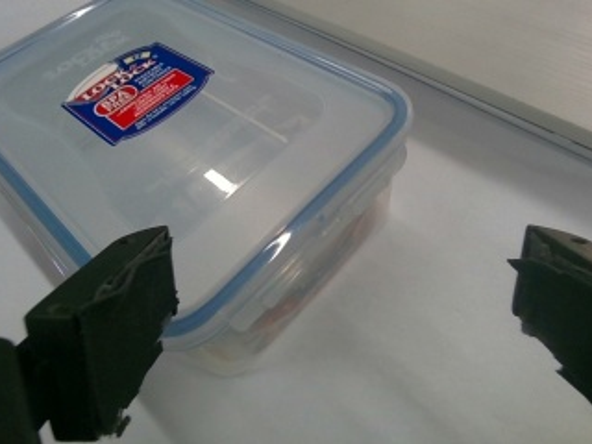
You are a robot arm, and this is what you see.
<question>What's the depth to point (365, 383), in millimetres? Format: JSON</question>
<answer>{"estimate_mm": 158}</answer>
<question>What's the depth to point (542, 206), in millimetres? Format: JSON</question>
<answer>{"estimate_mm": 189}</answer>
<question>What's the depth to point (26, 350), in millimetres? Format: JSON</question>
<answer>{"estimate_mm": 63}</answer>
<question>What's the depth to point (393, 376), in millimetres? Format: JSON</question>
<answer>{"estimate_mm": 158}</answer>
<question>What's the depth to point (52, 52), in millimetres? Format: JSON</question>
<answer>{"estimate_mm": 197}</answer>
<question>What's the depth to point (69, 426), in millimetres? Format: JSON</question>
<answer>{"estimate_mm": 65}</answer>
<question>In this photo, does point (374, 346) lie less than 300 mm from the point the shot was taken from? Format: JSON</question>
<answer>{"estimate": true}</answer>
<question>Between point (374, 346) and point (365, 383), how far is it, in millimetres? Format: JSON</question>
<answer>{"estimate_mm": 15}</answer>
